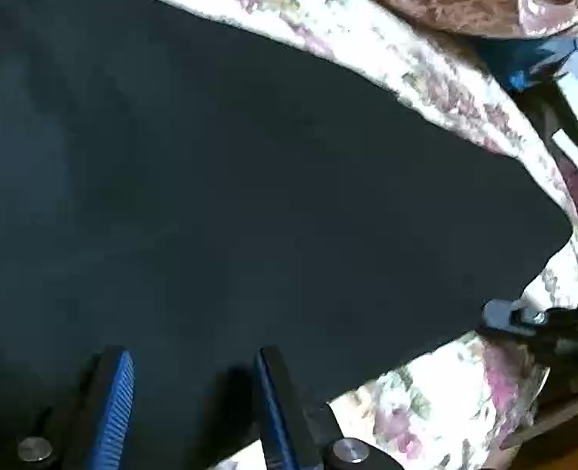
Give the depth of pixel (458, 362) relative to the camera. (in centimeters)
Approximately 25 cm.

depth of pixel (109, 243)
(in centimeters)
Roughly 14 cm from the viewpoint.

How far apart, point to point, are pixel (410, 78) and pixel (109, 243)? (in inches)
About 20 in apart.

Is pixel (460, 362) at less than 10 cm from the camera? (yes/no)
No.

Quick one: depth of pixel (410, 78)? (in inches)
Depth: 22 in.

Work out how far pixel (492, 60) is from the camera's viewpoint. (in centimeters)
Approximately 87 cm.

